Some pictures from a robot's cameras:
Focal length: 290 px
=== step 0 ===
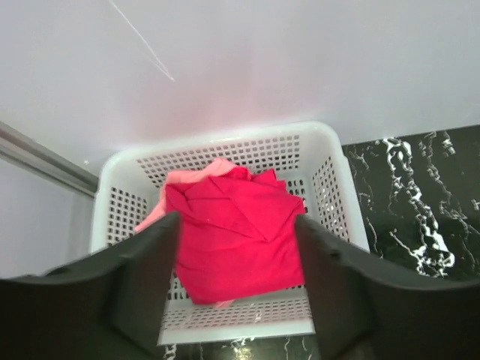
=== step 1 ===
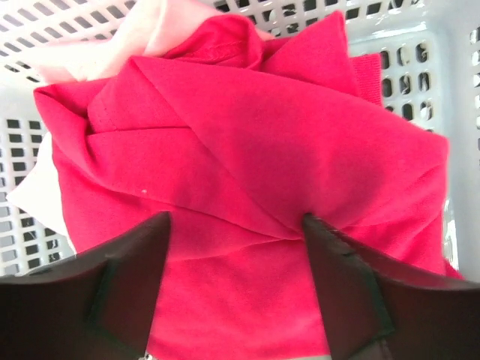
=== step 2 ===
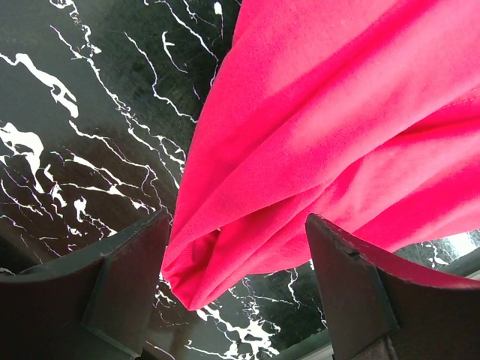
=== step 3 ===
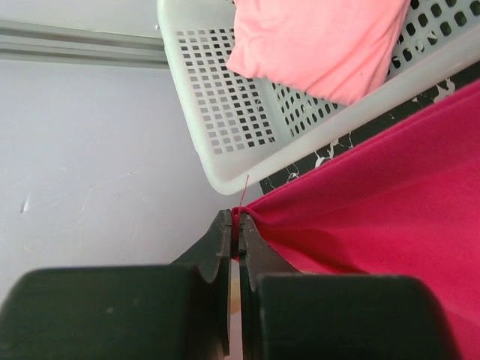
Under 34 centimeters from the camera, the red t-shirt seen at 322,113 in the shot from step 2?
Yes

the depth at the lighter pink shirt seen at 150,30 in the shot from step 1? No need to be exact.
About 14 centimeters

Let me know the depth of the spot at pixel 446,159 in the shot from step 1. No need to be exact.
About 11 centimeters

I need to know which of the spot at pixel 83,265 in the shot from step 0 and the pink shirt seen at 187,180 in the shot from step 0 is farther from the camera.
The pink shirt seen at 187,180 in the shot from step 0

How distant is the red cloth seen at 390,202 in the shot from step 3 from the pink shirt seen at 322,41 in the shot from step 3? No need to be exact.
About 17 centimeters

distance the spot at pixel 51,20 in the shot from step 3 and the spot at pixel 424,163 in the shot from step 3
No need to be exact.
About 41 centimeters

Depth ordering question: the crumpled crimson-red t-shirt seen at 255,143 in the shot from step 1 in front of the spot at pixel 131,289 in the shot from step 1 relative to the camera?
No

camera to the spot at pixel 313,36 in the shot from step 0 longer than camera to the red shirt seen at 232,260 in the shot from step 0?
No

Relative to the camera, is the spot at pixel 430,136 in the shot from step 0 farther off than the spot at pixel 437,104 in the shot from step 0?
Yes

